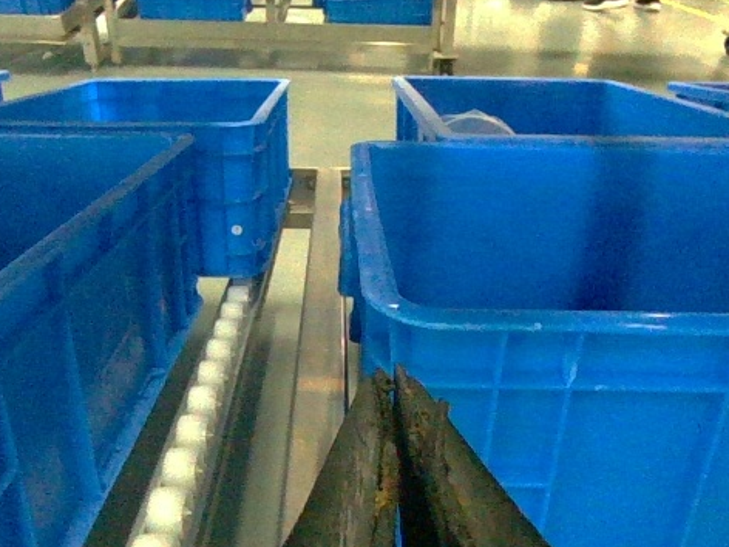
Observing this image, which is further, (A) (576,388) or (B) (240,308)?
(B) (240,308)

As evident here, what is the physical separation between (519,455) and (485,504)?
198mm

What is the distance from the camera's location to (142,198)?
1.366 feet

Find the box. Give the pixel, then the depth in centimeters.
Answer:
[584,342], 23.7 centimeters

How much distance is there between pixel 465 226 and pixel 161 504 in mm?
333

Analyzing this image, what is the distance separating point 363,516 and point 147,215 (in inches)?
15.58

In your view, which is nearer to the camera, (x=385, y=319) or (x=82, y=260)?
(x=385, y=319)

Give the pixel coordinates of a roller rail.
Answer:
(192,448)

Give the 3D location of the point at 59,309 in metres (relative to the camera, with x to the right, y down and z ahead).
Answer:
(-0.152, 0.018, 0.304)

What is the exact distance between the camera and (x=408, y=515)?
0.303ft

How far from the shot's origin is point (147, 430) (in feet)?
1.53

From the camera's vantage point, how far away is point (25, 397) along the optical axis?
0.28 m

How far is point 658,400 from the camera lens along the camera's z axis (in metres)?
0.25

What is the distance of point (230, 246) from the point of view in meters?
0.63

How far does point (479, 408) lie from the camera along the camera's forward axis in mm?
248

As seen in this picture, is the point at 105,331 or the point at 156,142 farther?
the point at 156,142

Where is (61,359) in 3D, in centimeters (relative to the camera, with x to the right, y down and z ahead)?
(-15.4, 4.4, 30.9)

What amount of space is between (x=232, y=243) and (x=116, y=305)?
0.24 m

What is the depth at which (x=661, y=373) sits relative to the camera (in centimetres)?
24.4
